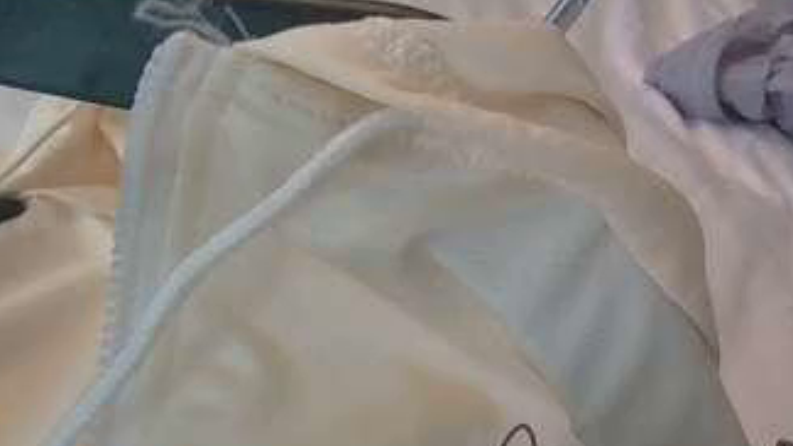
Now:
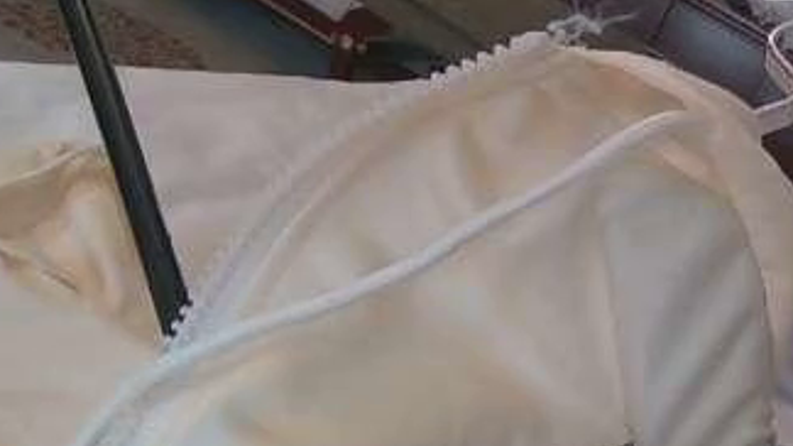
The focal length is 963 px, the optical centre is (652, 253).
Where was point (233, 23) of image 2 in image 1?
out of view
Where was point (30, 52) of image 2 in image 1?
out of view
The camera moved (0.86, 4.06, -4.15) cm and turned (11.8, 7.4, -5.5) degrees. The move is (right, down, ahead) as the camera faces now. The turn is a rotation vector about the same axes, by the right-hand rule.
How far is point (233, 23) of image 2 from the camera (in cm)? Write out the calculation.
Same point in image 1: out of view, so can't triangulate
Depth by eye ≈ 323.6 cm
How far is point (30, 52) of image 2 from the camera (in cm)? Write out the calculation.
Same point in image 1: out of view, so can't triangulate
Depth by eye ≈ 225.1 cm
